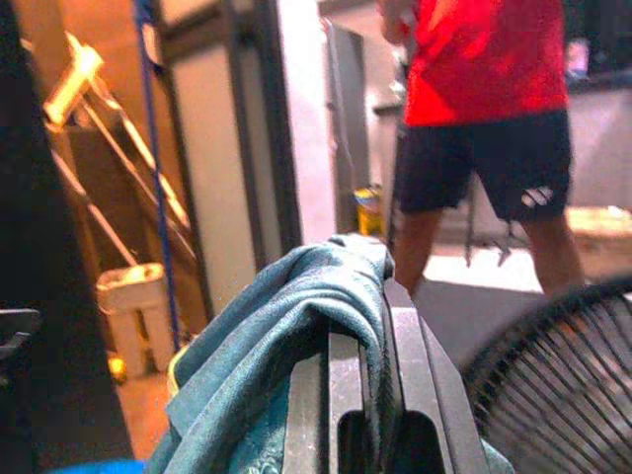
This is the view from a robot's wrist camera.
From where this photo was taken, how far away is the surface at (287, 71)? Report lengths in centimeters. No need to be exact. 109 cm
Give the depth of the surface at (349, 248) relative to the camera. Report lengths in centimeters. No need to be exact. 12 cm
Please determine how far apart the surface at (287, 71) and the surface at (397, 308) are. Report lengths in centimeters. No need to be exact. 110 cm
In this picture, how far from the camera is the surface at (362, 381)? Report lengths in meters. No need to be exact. 0.07 m
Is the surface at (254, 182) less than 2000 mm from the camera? Yes
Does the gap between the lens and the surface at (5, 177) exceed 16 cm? Yes
